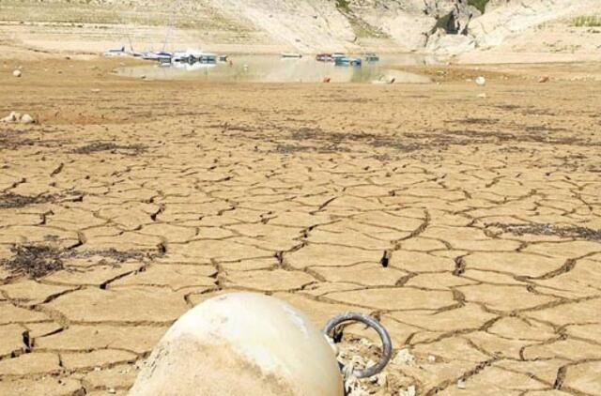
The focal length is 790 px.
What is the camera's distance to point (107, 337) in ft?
9.96

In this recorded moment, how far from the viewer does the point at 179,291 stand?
357cm

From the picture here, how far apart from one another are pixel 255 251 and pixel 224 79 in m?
21.2

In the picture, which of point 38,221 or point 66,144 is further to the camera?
point 66,144

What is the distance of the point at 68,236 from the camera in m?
4.53

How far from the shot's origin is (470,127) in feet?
35.0

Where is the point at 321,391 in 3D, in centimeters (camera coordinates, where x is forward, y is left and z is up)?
(200, -5, -49)

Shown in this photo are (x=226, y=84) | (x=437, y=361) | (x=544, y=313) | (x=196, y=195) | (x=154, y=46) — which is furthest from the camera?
(x=154, y=46)

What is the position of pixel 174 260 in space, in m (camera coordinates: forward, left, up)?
(4.06, 0.65, -0.32)

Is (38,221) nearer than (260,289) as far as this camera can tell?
No

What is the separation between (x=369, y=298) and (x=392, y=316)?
242mm

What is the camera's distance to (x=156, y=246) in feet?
14.3

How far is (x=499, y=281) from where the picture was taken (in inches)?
150

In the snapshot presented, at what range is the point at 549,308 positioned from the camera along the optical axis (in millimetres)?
3436

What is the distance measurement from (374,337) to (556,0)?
61206 mm

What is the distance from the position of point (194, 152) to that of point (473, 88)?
44.7 feet

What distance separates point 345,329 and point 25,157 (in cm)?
510

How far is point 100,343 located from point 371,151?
546 cm

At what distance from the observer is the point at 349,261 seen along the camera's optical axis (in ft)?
13.5

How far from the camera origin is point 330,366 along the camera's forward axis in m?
2.08

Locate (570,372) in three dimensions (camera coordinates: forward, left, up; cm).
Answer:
(277, -95, -61)

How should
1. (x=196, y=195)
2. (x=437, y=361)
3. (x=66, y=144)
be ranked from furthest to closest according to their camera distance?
1. (x=66, y=144)
2. (x=196, y=195)
3. (x=437, y=361)

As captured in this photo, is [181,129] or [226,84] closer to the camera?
[181,129]
